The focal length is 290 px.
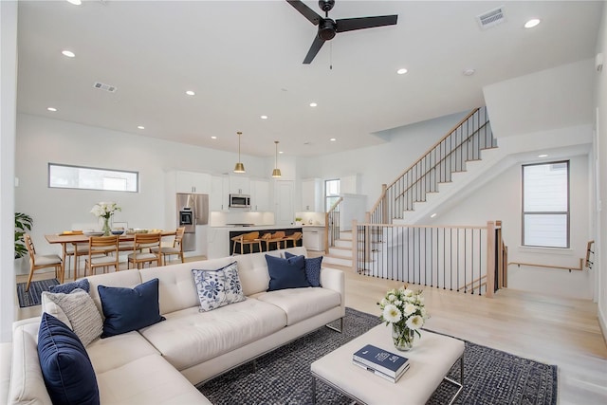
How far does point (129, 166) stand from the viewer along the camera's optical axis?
686 centimetres

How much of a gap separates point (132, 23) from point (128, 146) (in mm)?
4716

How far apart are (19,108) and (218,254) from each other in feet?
15.1

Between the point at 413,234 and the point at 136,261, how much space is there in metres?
5.93

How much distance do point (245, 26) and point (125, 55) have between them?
1.63 metres

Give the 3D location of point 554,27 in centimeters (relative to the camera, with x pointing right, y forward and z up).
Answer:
(253, 291, 177)

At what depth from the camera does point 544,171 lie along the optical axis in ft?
19.6

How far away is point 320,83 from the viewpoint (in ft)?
13.9

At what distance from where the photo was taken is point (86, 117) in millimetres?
5699

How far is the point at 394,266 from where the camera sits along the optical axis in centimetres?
750

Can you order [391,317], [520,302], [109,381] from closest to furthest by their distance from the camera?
[109,381] → [391,317] → [520,302]

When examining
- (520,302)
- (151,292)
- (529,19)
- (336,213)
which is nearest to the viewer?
(151,292)

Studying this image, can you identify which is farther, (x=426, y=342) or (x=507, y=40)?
(x=507, y=40)

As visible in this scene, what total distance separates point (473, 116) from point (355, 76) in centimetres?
362

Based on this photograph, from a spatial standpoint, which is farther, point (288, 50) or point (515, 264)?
point (515, 264)

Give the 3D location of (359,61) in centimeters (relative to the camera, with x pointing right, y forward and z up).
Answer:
(70, 358, 176)

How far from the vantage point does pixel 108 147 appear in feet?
21.5

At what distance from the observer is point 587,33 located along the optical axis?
119 inches

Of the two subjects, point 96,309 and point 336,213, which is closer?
point 96,309

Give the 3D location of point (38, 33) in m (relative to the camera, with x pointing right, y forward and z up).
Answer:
(-2.78, 3.01, 1.77)

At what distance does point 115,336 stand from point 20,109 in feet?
18.7

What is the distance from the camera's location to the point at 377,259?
21.0 ft

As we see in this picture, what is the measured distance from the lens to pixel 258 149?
856cm
